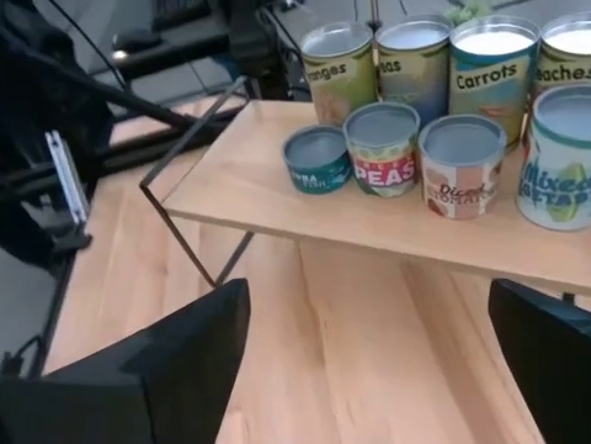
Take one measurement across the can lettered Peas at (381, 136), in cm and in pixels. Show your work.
True size: about 8.3 cm
Edge pixels: (381, 102), (381, 196)
Apparent size = 196 - 102 = 94 px
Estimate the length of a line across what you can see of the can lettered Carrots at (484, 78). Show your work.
True size: about 6.3 cm
Edge pixels: (450, 73), (529, 85)
Apparent size = sqrt((529 - 450)^2 + (85 - 73)^2) = 80 px
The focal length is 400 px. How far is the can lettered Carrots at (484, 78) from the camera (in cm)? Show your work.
Depth = focal length * true size / apparent size = 400 * 6.3 / 80 = 31.5 cm
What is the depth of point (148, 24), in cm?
98.0
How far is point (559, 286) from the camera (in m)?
0.275
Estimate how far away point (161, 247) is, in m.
0.577
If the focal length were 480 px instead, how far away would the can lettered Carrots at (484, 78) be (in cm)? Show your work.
Depth = focal length * true size / apparent size = 480 * 6.3 / 80 = 37.8 cm
